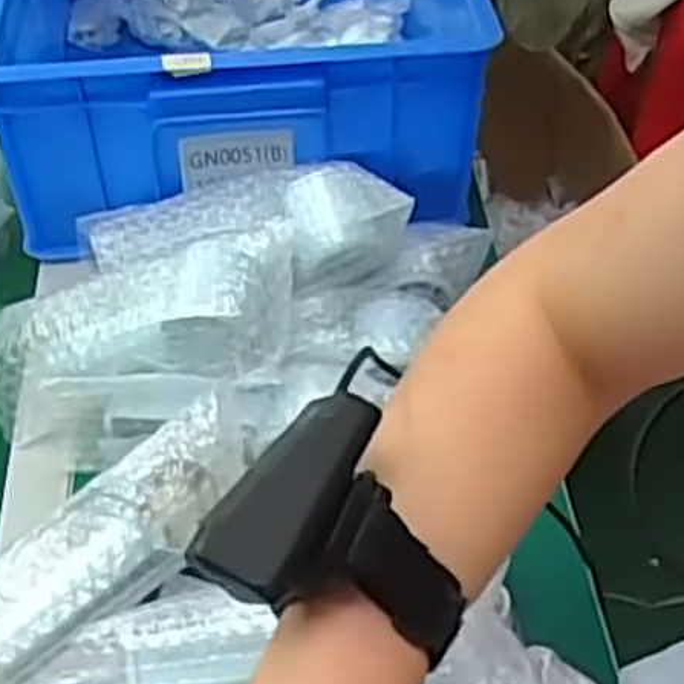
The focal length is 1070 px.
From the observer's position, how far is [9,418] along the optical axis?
654mm

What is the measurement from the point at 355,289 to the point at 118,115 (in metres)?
0.194

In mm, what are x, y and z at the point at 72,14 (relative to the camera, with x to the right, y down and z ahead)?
(-250, -303, 983)

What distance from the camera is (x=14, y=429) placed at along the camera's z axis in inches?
25.90

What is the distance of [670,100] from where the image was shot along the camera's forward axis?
152.9cm

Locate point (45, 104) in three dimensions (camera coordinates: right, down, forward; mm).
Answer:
(-192, -153, 683)

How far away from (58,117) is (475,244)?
0.282 meters

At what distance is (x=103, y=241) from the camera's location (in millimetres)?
703

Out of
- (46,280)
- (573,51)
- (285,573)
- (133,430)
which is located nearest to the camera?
(285,573)

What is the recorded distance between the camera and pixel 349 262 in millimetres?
659

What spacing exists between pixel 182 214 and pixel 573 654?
0.359m

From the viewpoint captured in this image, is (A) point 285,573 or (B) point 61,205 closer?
(A) point 285,573

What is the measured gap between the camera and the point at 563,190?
1672 mm

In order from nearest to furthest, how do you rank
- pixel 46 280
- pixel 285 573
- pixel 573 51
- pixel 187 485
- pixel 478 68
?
1. pixel 285 573
2. pixel 187 485
3. pixel 478 68
4. pixel 46 280
5. pixel 573 51

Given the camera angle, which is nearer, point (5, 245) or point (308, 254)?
point (308, 254)

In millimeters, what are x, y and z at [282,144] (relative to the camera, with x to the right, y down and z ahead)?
(-42, -137, 741)

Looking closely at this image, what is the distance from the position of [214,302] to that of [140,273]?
62mm

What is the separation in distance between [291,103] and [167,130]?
8.5 centimetres

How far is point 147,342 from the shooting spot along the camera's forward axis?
0.615 m

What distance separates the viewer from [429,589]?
13.21 inches

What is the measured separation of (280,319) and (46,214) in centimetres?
24.3

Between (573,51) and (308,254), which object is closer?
(308,254)

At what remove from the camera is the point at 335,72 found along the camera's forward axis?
26.98 inches
